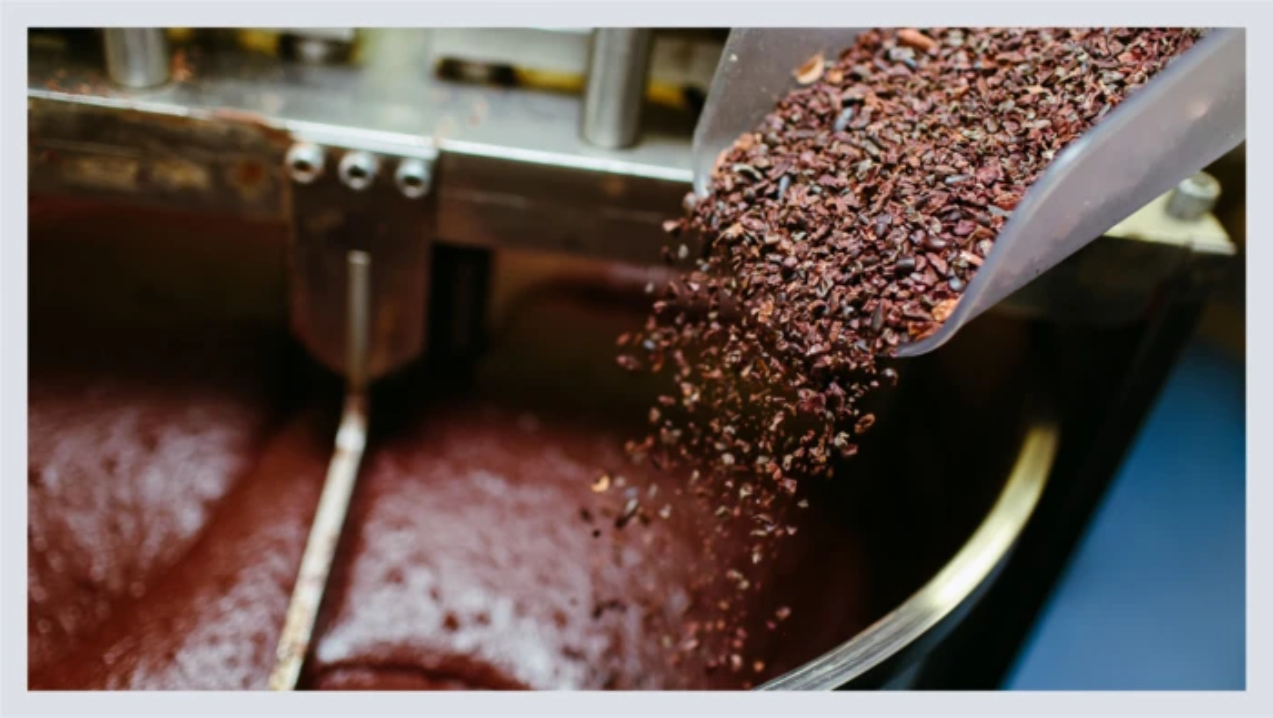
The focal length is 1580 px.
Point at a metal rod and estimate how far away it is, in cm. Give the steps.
Pixel: (331, 491)
Edge pixels: (291, 688), (368, 259)
Apparent size = √((368 - 291)² + (688 - 259)²) = 436 px
True size ≈ 16.3 cm
Distance = focal length × true size / apparent size = 1580 × 16.3 / 436 = 59.1 cm
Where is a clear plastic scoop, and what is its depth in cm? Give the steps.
Pixel: (1070, 180)
Edge pixels: (699, 126), (1239, 142)
Apparent size = √((1239 - 699)² + (142 - 126)²) = 540 px
True size ≈ 14.7 cm
Distance = focal length × true size / apparent size = 1580 × 14.7 / 540 = 43.0 cm
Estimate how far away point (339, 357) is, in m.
0.628
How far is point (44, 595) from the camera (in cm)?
56.5
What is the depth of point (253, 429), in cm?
63.4
